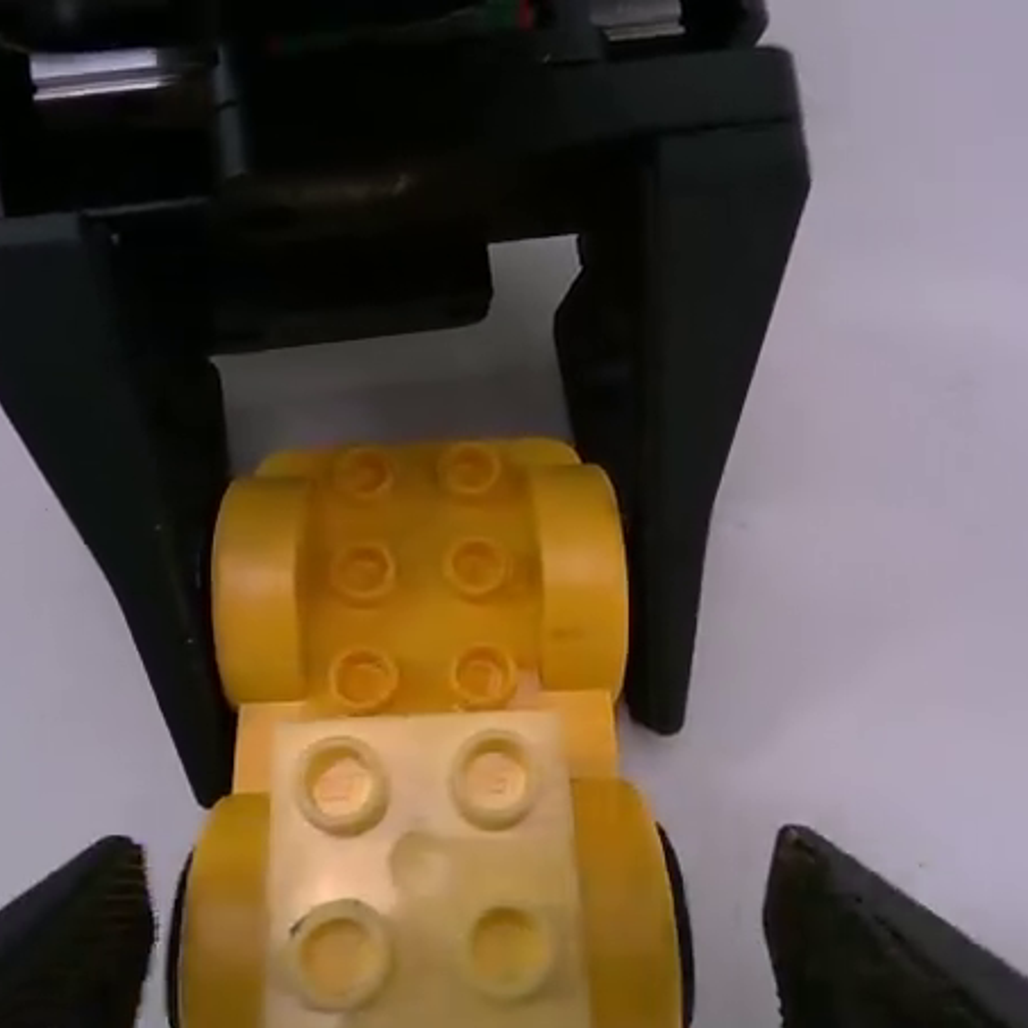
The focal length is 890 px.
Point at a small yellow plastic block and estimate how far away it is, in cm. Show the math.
Location: (425, 917)
Edges: (266, 899), (579, 899)
Span in the image = 579 - 266 = 313 px
True span ≈ 3.3 cm
Distance = focal length · true span / span in the image = 890 · 3.3 / 313 = 9.4 cm
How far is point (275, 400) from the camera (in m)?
0.169
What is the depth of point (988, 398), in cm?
16.8
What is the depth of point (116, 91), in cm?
10.4
